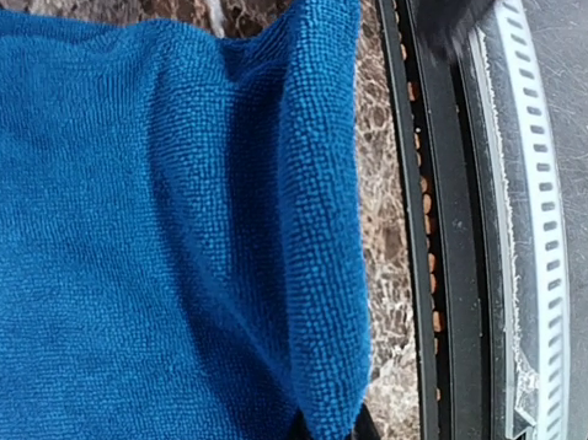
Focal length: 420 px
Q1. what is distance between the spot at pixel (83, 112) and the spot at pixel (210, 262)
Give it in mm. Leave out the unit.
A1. 48

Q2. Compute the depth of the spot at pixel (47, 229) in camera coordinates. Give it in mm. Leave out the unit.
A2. 87

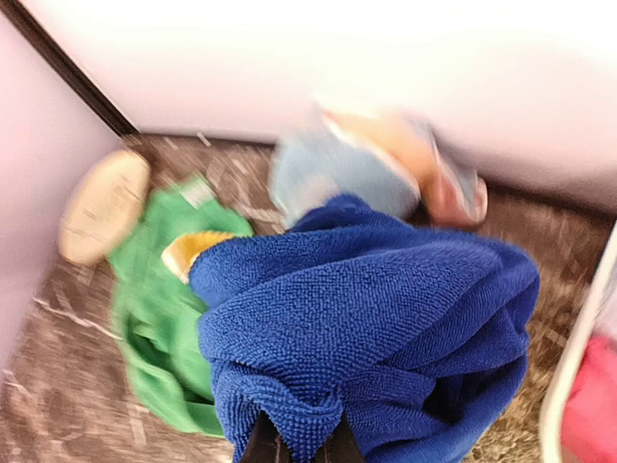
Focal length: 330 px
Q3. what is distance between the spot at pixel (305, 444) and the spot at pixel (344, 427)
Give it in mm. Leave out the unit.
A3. 11

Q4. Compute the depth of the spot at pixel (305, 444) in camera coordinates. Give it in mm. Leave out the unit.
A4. 63

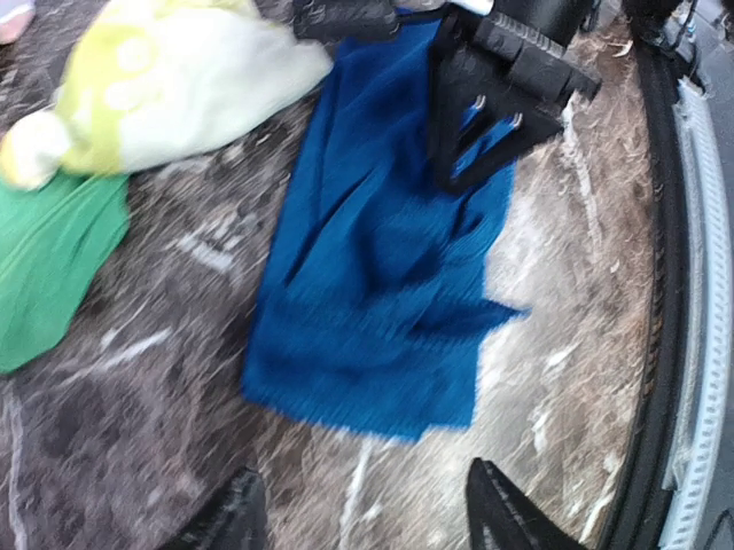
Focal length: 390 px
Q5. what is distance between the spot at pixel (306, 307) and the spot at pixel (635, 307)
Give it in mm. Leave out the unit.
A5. 244

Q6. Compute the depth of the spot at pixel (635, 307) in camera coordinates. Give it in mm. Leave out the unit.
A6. 249

